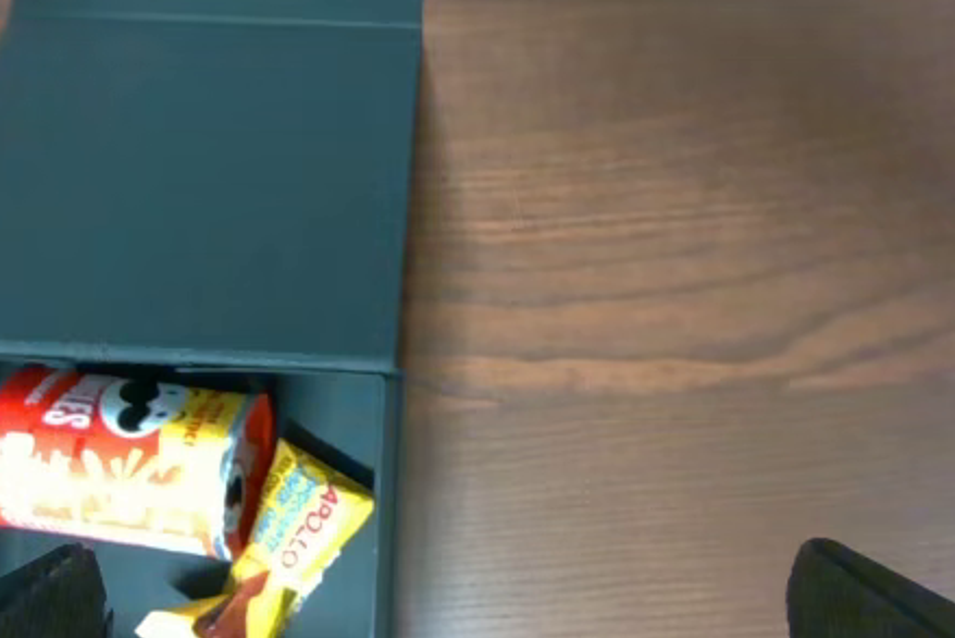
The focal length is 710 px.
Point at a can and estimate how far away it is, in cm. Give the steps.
Location: (120, 460)
Edge pixels: (106, 539), (129, 380)
Size in pixels = sqrt((129 - 106)**2 + (539 - 380)**2) = 161 px
Physical size ~ 6.2 cm
Depth = focal length * physical size / size in pixels = 710 * 6.2 / 161 = 27.3 cm
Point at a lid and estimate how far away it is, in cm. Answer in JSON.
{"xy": [159, 223], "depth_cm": 28.4}
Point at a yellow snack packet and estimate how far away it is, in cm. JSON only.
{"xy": [216, 634], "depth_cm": 30.1}
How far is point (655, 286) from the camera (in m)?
0.34
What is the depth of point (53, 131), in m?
0.31
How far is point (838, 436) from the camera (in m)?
0.33
